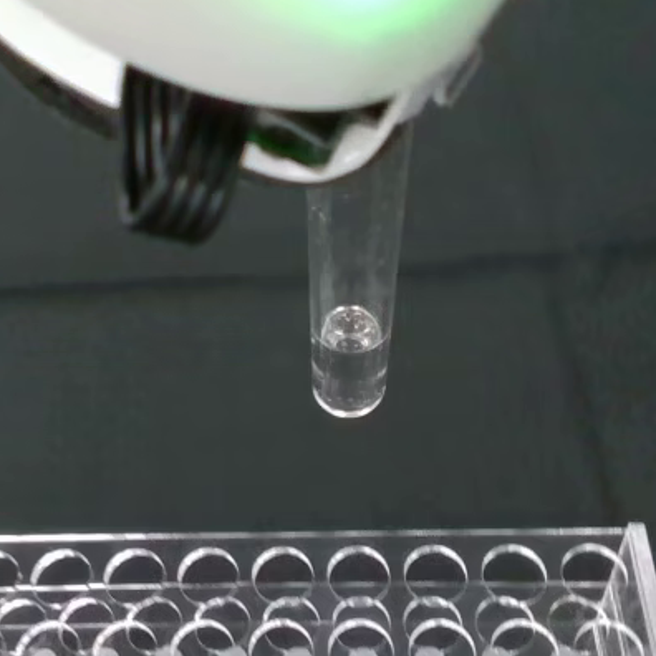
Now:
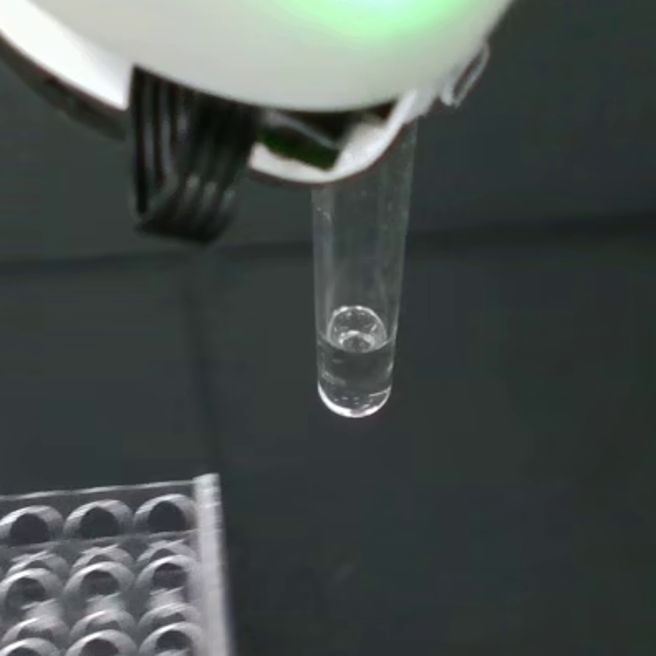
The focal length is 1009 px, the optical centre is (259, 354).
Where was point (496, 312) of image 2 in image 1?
out of view
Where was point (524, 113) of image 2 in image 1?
out of view
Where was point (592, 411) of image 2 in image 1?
out of view
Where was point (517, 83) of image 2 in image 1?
out of view
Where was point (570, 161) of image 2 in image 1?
out of view
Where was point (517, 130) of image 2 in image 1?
out of view
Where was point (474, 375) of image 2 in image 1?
out of view
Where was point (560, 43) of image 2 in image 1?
out of view
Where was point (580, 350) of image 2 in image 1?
out of view
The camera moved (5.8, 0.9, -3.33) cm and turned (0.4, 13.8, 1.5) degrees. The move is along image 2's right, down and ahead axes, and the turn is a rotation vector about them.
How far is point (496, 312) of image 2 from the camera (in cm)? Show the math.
Match in image 1: out of view, so can't triangulate
Depth ~ 53.6 cm
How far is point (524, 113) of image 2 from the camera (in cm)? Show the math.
Match in image 1: out of view, so can't triangulate
Depth ~ 65.5 cm
